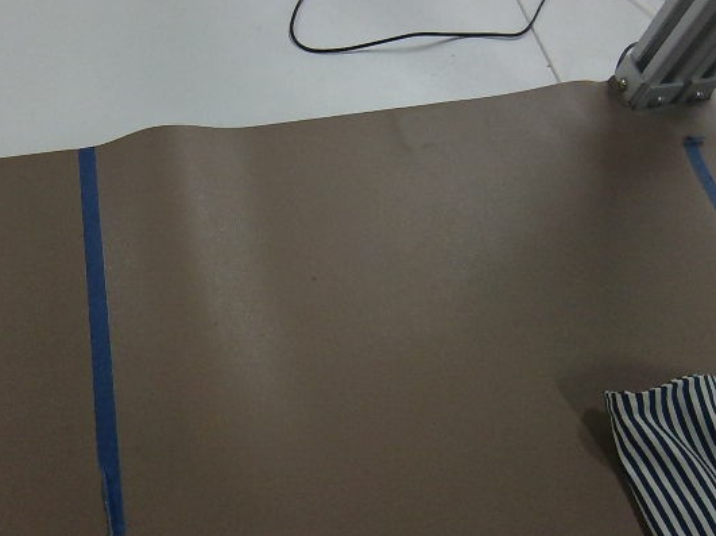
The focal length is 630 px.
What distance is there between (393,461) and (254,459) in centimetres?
7.1

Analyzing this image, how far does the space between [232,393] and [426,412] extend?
4.09 inches

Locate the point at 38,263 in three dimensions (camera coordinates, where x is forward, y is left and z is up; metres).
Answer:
(0.351, 0.181, 0.003)

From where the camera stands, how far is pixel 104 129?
0.521 m

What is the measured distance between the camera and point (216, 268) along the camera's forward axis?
361mm

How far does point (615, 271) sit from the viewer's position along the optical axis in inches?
15.39

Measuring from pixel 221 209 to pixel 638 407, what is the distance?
262mm

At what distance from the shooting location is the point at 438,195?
15.82 inches

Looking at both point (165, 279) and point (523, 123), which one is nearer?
point (165, 279)

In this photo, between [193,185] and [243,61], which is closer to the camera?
[193,185]

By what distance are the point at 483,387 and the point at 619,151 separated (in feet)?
0.662

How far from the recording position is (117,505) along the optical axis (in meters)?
0.299

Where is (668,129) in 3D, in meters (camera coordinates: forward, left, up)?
(0.447, -0.218, 0.097)

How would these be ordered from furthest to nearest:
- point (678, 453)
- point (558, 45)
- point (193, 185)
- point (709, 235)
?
1. point (558, 45)
2. point (709, 235)
3. point (193, 185)
4. point (678, 453)

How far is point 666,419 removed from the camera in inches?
13.63

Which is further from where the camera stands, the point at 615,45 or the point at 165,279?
the point at 615,45

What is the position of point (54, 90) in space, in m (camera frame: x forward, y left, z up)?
(0.532, 0.262, 0.153)

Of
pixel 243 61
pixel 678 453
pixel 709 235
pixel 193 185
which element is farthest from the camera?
pixel 243 61

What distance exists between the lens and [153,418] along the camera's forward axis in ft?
1.049

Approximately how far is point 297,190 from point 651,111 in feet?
0.860

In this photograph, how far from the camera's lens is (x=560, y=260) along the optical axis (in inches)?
15.35

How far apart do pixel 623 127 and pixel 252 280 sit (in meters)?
0.281

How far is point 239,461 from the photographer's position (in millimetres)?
315
